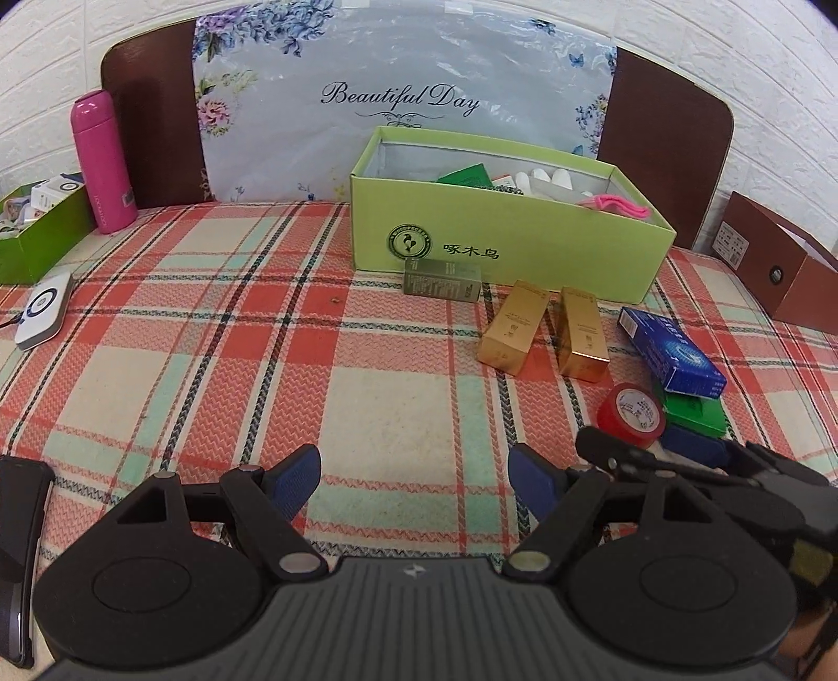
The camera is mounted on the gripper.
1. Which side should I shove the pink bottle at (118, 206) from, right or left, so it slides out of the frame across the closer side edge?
Right.
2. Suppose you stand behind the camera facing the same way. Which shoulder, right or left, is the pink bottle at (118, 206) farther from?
Right.
